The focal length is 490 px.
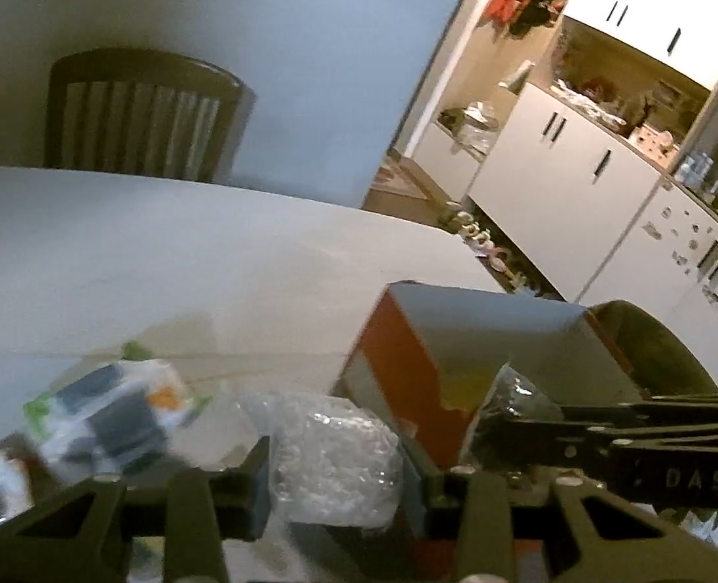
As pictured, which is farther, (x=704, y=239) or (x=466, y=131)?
(x=466, y=131)

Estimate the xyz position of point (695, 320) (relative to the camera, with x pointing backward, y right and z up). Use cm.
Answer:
(-166.9, 138.9, -8.8)

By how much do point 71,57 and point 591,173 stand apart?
2.163 m

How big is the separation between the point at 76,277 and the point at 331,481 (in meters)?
0.377

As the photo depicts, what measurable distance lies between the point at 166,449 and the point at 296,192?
1252 millimetres

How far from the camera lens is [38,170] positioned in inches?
19.68

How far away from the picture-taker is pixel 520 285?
247.0 cm

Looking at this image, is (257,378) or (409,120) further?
(409,120)

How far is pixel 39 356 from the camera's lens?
0.321 meters

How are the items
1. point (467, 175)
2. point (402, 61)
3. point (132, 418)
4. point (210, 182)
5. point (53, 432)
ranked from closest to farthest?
point (53, 432)
point (132, 418)
point (210, 182)
point (402, 61)
point (467, 175)

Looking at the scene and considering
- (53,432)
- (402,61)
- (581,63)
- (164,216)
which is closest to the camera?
(53,432)

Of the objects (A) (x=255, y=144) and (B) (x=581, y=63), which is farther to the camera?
(B) (x=581, y=63)

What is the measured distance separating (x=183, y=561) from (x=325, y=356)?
0.393 m

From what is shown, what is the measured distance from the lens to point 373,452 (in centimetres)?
13.6

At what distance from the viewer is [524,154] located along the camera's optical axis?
97.94 inches

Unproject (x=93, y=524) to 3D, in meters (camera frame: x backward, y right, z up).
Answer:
(-0.069, -0.046, -0.040)

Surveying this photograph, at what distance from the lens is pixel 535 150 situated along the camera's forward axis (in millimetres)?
2421

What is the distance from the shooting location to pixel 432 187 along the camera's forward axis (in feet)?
10.195

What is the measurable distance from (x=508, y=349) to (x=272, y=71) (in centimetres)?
101.4

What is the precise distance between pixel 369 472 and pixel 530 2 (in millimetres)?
3382

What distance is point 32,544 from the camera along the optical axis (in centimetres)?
5.7

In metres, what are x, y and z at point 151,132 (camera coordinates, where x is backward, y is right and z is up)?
(-1.079, -0.502, 0.399)

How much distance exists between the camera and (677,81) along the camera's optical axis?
1860mm
